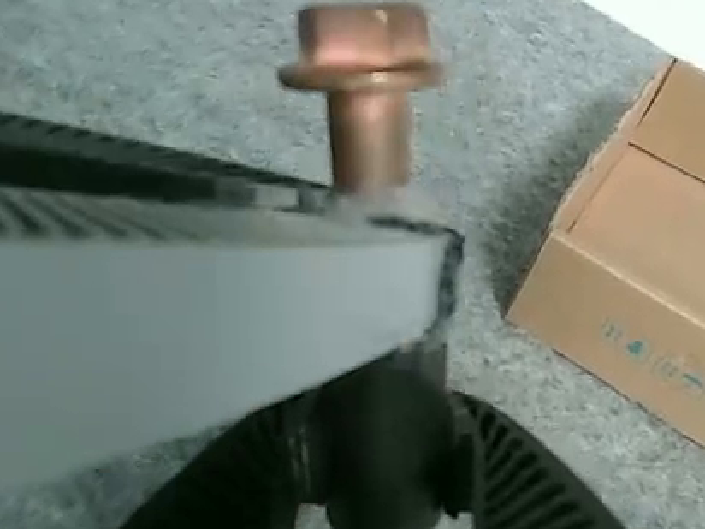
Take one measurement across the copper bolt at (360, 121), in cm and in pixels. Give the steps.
Real span ≈ 2.4 cm
Edges: (360, 4), (360, 192)
Span in the image = 192 − 4 = 188 px
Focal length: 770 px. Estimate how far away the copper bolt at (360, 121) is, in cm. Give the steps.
Depth = focal length × real span ÷ span in the image = 770 × 2.4 ÷ 188 = 9.8 cm
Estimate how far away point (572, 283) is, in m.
0.265
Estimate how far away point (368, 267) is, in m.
0.089
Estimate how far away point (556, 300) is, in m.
0.273
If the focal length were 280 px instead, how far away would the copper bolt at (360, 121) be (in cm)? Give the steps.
Depth = focal length × real span ÷ span in the image = 280 × 2.4 ÷ 188 = 3.6 cm
